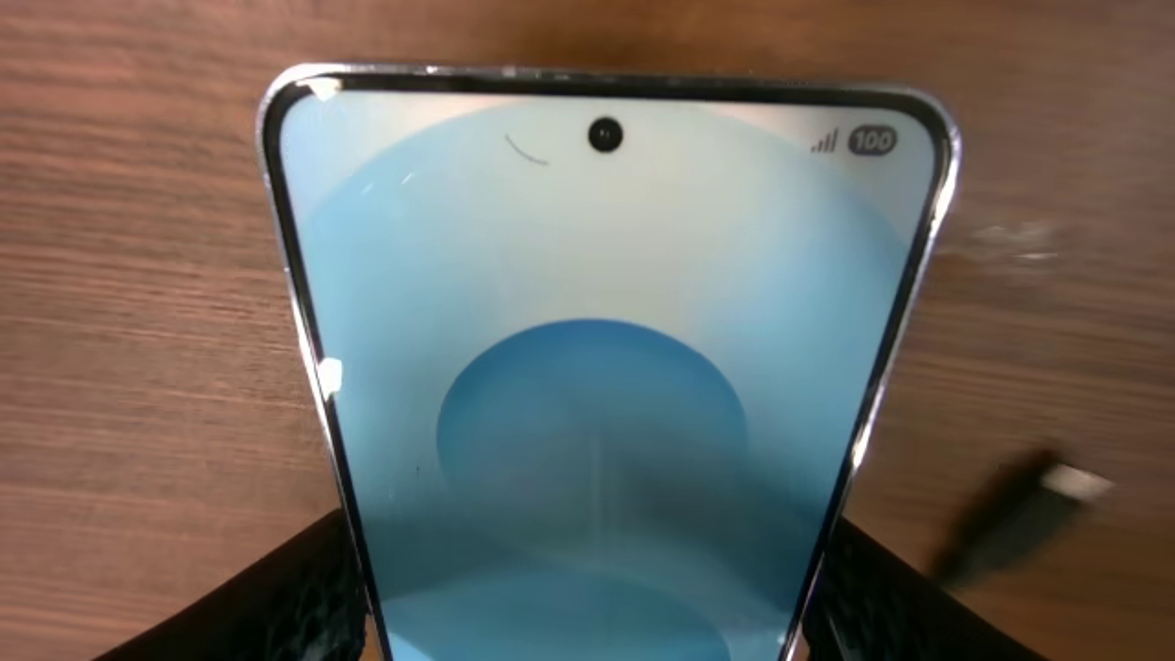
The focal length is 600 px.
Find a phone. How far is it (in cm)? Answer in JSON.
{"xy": [606, 256], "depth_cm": 6.7}
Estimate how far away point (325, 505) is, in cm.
14.2
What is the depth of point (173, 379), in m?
0.124
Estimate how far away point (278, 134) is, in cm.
6.1
